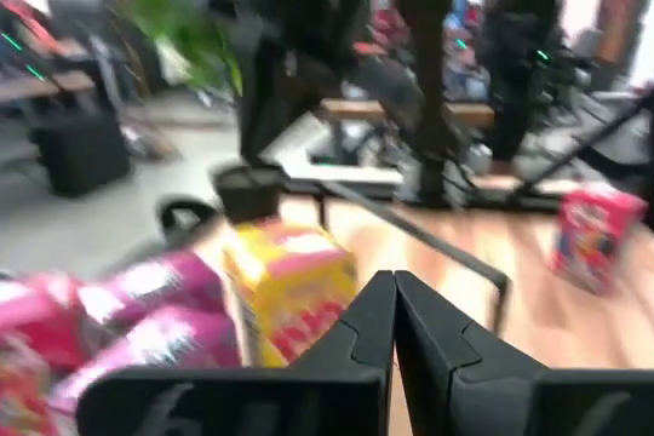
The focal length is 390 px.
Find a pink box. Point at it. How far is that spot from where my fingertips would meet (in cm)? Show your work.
Where the fingertips would meet: at (397, 290), depth ≈ 11.0 cm
Pink box: at (602, 211), depth ≈ 46.5 cm
Ahead = object depth − fingertip depth = 46.5 − 11.0 = 35.5 cm
Right of the fingertips ≈ 27.8 cm
Down from the fingertips ≈ -3.2 cm
Total distance = √(ahead² + right² + down²) = √(35.5² + 27.8² + (-3.2)²) = 45.2 cm
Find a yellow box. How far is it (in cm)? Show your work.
Pixel: (290, 267)
Opposite edges: (242, 300), (354, 268)
Size in pixels = √((354 − 242)² + (300 − 268)²) = 116 px
Real size ≈ 7.6 cm
Distance = focal length × real size ÷ size in pixels = 390 × 7.6 ÷ 116 = 25.6 cm
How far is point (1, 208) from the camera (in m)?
2.993
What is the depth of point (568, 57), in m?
1.667
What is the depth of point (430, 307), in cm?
8.1
